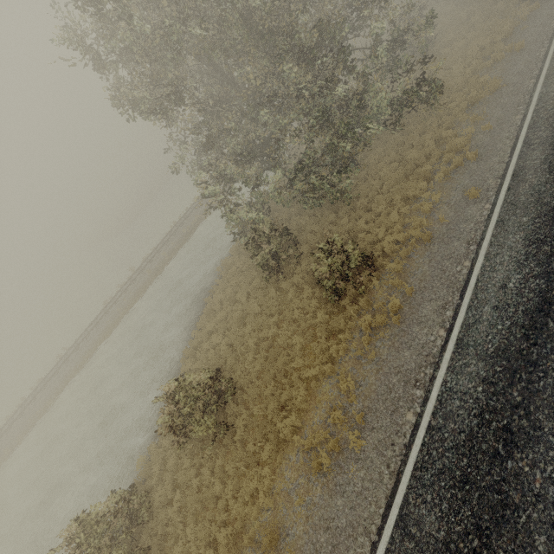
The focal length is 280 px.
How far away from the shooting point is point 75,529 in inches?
389

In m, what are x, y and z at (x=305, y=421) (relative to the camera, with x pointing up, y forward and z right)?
(-5.40, 10.31, 1.08)

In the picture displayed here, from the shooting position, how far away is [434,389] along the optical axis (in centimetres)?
836

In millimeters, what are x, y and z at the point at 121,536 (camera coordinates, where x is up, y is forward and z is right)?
(-9403, 10047, -5636)

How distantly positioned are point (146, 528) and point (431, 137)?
2403cm

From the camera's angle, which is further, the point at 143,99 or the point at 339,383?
the point at 143,99

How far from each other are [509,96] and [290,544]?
21.8 m

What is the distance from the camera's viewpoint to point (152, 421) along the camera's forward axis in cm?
1574

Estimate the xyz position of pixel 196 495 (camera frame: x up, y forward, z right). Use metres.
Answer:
(-8.46, 10.72, -3.13)

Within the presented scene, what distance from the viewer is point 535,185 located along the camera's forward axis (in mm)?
10367

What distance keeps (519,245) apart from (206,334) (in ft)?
50.8

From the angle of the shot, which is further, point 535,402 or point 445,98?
point 445,98

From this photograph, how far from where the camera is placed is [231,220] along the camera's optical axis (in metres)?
15.0

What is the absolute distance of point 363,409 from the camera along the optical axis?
30.6 feet

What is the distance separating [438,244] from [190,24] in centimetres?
1277

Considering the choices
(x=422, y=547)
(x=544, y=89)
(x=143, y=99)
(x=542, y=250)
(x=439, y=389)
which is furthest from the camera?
(x=544, y=89)

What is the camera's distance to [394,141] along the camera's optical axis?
1816 centimetres

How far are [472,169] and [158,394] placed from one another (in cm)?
2083

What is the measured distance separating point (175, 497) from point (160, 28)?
1864 centimetres

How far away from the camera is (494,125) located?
544 inches

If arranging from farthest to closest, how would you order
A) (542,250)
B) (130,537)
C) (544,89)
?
(544,89) > (130,537) > (542,250)

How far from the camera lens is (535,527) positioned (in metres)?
5.74

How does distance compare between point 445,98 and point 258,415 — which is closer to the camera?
point 258,415
